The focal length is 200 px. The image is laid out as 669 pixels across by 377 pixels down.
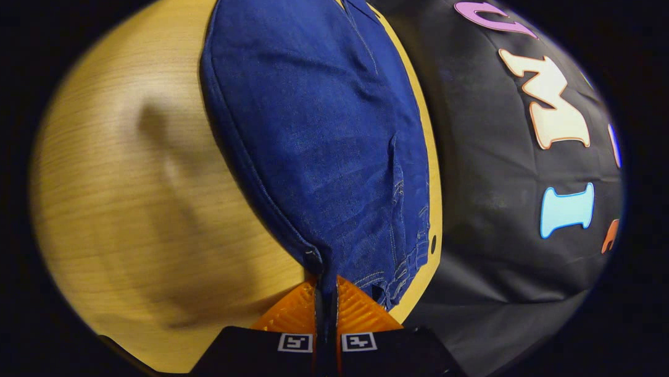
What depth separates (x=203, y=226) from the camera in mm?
72

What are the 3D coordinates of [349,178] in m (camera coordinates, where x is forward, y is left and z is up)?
(0.146, -0.011, 0.008)

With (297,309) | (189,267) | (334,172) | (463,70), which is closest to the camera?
(189,267)

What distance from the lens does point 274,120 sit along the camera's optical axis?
3.77 inches

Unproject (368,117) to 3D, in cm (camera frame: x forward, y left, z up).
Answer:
(17.0, -3.1, 7.4)

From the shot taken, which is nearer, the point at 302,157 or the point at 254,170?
the point at 254,170

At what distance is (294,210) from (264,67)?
0.094 m

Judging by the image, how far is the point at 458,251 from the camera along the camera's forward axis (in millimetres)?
516

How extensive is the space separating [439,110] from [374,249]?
510mm

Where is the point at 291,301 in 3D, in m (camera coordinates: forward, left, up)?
(0.092, 0.024, -0.072)

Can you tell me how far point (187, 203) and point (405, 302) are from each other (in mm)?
390

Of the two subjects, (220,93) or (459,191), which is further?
(459,191)

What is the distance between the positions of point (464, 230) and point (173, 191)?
0.645 m

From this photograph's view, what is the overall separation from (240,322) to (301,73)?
0.569ft

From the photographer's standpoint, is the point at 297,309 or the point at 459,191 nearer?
the point at 297,309

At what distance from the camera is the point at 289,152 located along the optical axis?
0.104 metres

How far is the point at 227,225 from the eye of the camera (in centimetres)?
8.1

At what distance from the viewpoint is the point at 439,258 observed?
0.529 metres

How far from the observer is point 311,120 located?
117mm

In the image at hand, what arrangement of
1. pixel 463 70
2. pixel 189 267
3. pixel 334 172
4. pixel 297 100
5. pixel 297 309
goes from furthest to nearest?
pixel 463 70 > pixel 334 172 > pixel 297 100 > pixel 297 309 > pixel 189 267

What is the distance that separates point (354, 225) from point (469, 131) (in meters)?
0.499

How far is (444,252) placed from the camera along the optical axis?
550mm

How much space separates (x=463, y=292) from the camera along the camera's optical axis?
50.9cm
